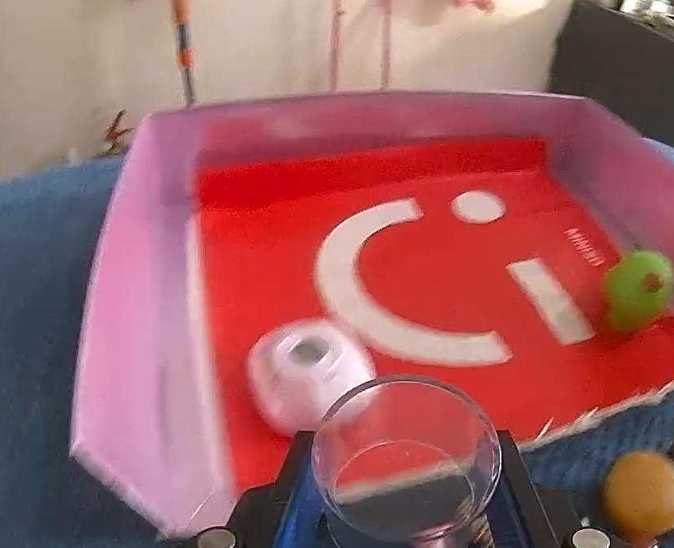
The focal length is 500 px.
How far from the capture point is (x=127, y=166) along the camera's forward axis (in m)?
0.217

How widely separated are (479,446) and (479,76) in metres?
1.544

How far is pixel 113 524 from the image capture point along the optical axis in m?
0.158

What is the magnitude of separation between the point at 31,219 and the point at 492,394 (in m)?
0.318

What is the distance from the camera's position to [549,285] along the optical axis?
26.3 cm

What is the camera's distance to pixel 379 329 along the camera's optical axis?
236mm

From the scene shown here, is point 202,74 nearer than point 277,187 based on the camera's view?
No

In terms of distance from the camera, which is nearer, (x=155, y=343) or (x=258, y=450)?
(x=258, y=450)

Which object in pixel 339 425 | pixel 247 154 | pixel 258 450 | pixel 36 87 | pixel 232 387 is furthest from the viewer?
pixel 36 87

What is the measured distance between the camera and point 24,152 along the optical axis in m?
1.228

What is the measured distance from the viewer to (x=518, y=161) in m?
0.343

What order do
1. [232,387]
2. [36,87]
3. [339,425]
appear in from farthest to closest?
[36,87] → [232,387] → [339,425]

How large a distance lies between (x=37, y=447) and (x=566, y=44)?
1.674 meters

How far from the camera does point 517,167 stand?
0.345 m

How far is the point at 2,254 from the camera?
0.914 ft

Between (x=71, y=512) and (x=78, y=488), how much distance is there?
0.036 ft

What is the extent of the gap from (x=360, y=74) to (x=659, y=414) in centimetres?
131.8

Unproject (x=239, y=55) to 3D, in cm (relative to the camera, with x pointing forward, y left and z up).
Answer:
(123.0, 27.1, 58.1)

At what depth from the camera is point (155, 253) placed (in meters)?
0.259

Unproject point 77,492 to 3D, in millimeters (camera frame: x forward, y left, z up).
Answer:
(166, 106, -83)

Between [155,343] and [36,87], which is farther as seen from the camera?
[36,87]

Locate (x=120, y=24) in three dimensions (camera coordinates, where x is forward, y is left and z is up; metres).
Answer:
(1.093, 0.573, 0.646)
